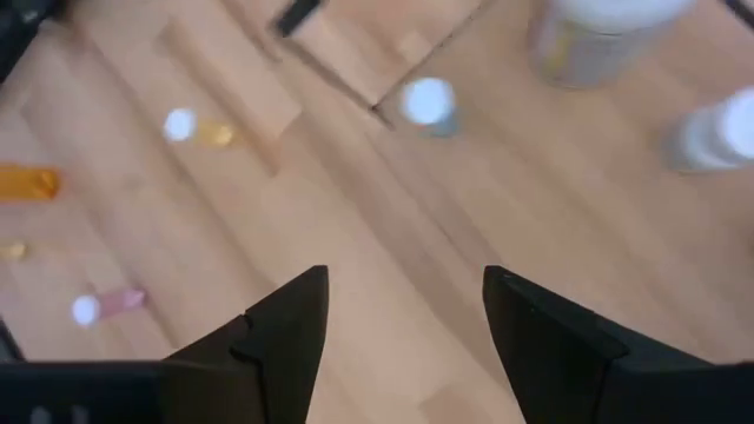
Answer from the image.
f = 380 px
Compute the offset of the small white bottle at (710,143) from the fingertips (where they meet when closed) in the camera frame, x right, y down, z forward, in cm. (15.8, -5.5, 7.8)
